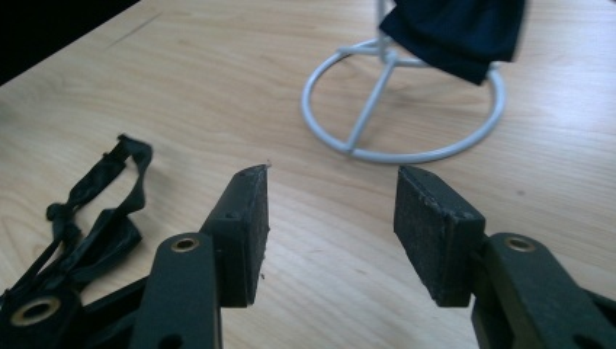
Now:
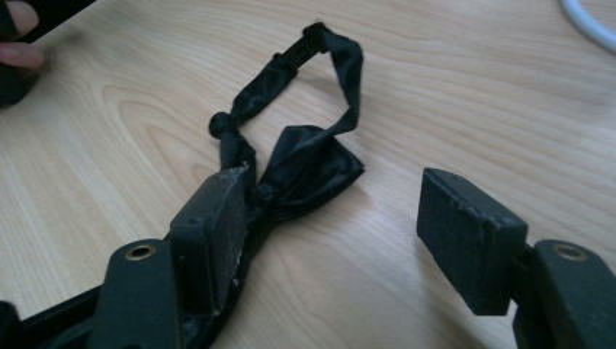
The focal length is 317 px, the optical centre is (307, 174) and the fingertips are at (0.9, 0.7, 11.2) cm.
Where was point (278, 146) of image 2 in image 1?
[95, 224]
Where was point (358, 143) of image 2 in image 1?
[155, 215]
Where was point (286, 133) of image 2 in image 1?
[102, 214]
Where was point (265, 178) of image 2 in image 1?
[76, 251]
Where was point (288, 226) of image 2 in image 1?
[96, 284]
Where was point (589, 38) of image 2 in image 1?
[309, 128]
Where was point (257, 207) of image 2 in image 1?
[60, 274]
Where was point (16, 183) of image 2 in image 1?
out of view
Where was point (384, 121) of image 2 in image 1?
[176, 197]
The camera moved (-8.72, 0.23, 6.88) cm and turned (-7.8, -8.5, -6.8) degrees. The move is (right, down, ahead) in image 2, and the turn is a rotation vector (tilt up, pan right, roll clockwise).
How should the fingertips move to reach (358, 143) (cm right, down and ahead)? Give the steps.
In image 1: (155, 215)
Lens distortion: small
With the camera's turn undone = (155, 215) rotated by (7.8, 8.5, 6.8) degrees = (209, 156)
Shift in x = 209 - 358 = -149 px
Pixels from centre = 209 - 307 = -98 px
Depth = (focal length * move right - pixels from centre * move ahead) / shift = (317 * (-8.72) - (-98) * 6.88) / (-149) = (-2764.24 - (-674.24)) / (-149) = -2090 / (-149) = 14.0 cm
Right of the camera = (x - centre x) * depth / focal length = (358 - 307) * 14.0 / 317 = 2.3 cm
Down from the camera = (y - centre y) * depth / focal length = (143 - 174) * 14.0 / 317 = -1.4 cm
From the fingertips = (right, down, depth) - fingertips = (2.3, -1.4, 14.0) - (0.9, 0.7, 11.2) = (1.4, -2.1, 2.8) cm
Would the fingertips close on that exact spot? no
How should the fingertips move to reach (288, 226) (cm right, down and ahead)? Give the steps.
In image 1: (96, 284)
Lens distortion: small
With the camera's turn undone = (96, 284) rotated by (7.8, 8.5, 6.8) degrees = (156, 211)
Shift in x = 156 - 288 = -132 px
Pixels from centre = 156 - 307 = -151 px
Depth = (focal length * move right - pixels from centre * move ahead) / shift = (317 * (-8.72) - (-151) * 6.88) / (-132) = (-2764.24 - (-1038.88)) / (-132) = -1725.36 / (-132) = 13.1 cm
Right of the camera = (x - centre x) * depth / focal length = (288 - 307) * 13.1 / 317 = -0.8 cm
Down from the camera = (y - centre y) * depth / focal length = (226 - 174) * 13.1 / 317 = 2.1 cm
From the fingertips = (right, down, depth) - fingertips = (-0.8, 2.1, 13.1) - (0.9, 0.7, 11.2) = (-1.7, 1.4, 1.9) cm
Would the fingertips close on that exact spot? no
